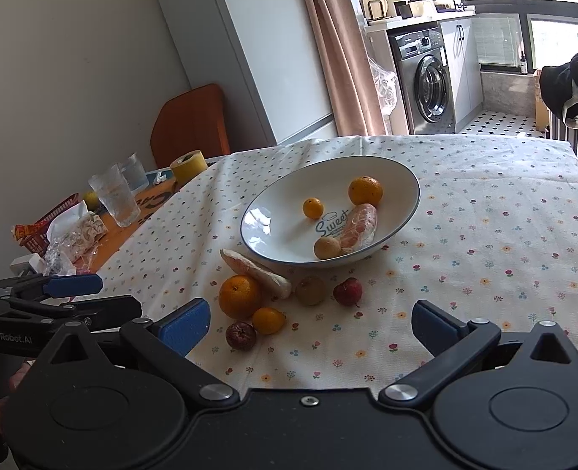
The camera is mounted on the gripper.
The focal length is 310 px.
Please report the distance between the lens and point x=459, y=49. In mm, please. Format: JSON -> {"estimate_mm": 1762}
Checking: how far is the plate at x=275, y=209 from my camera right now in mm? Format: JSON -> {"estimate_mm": 408}
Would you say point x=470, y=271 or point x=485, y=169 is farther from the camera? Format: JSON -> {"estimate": "point x=485, y=169"}
